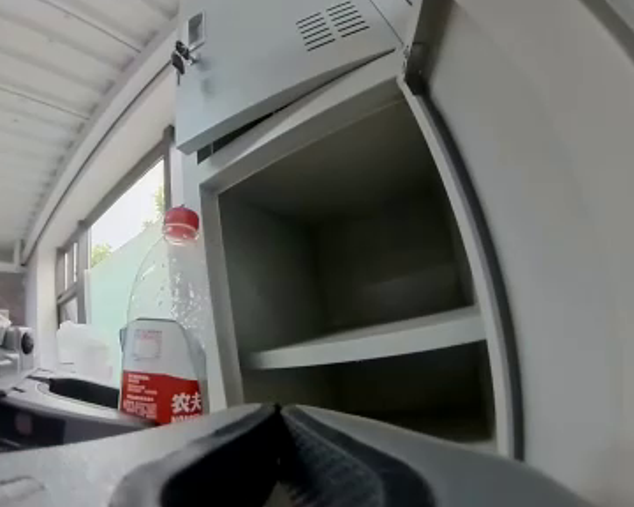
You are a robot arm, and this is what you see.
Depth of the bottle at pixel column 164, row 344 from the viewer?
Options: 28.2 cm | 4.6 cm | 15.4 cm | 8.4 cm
15.4 cm
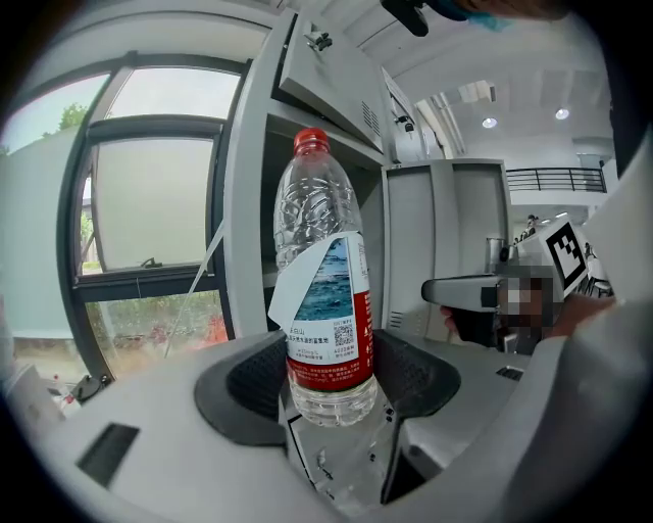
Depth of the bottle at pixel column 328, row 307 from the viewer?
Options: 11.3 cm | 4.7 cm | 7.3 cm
7.3 cm
